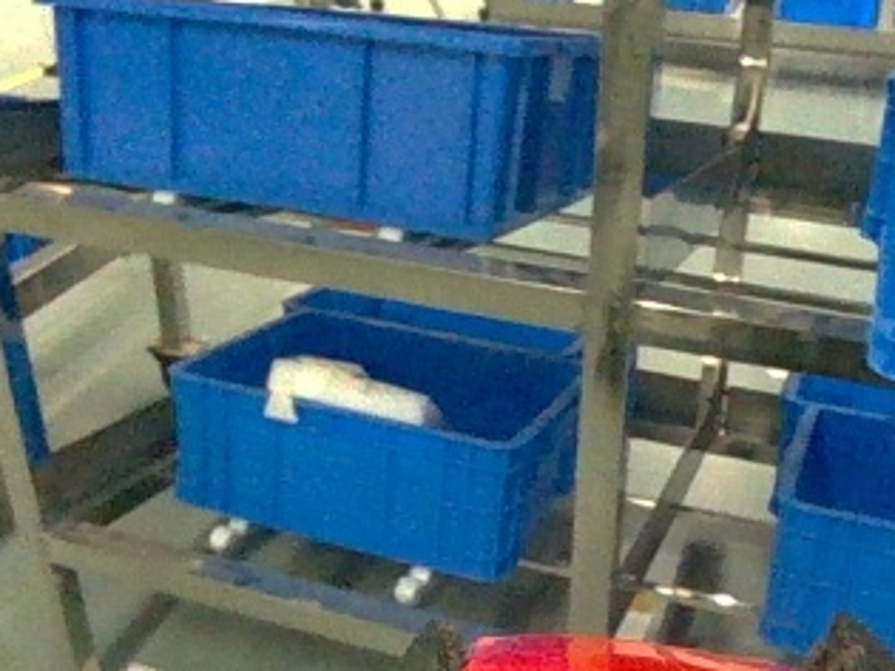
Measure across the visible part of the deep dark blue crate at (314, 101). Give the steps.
Physical span ≈ 17.5 cm
Opposite edges: (305, 210), (322, 12)
Span in pixels = √((322 − 305)² + (210 − 12)²) = 199 px
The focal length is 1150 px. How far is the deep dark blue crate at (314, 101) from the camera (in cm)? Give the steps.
Depth = focal length × physical span / span in pixels = 1150 × 17.5 / 199 = 101.1 cm
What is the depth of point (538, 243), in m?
1.08
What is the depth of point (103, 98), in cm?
106.9
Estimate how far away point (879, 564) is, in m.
1.11
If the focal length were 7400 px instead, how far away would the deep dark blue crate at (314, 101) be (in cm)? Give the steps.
Depth = focal length × physical span / span in pixels = 7400 × 17.5 / 199 = 650.8 cm
